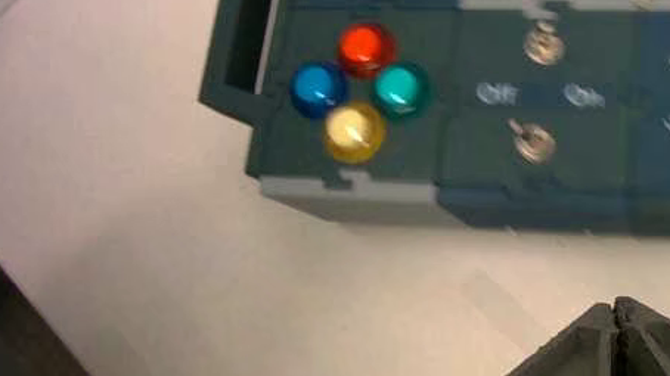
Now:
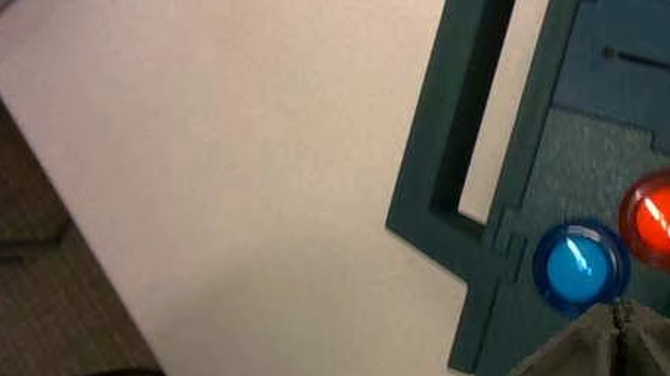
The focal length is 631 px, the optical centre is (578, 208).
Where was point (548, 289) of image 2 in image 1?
[299, 103]
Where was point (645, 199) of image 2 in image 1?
[346, 37]
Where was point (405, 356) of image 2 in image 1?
[244, 252]
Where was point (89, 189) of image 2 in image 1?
out of view
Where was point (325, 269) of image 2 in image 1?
[179, 207]
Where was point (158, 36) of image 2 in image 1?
[41, 80]
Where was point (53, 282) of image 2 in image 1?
out of view
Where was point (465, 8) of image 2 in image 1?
out of view
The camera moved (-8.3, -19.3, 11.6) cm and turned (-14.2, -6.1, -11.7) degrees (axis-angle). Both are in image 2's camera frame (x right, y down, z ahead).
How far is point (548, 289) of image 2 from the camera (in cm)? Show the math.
Match in image 1: (299, 103)
Lens distortion: small
Without the rotation = (299, 103) rotated by (14.2, 6.1, 11.7) degrees = (400, -112)
Parallax in y = -112 - 289 = -401 px
Pixels from centre = -112 - 208 = -320 px
Depth = (focal length * move down - pixels from centre * move ahead) / parallax = (631 * (-19.3) - (-320) * 11.6) / (-401) = (-12178.3 - (-3712)) / (-401) = -8466.3 / (-401) = 21.1 cm
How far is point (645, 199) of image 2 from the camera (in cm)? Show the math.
Match in image 1: (346, 37)
Lens distortion: small
Without the rotation = (346, 37) rotated by (14.2, 6.1, 11.7) degrees = (457, -180)
Parallax in y = -180 - 199 = -379 px
Pixels from centre = -180 - 208 = -388 px
Depth = (focal length * move down - pixels from centre * move ahead) / parallax = (631 * (-19.3) - (-388) * 11.6) / (-379) = (-12178.3 - (-4500.8)) / (-379) = -7677.5 / (-379) = 20.3 cm
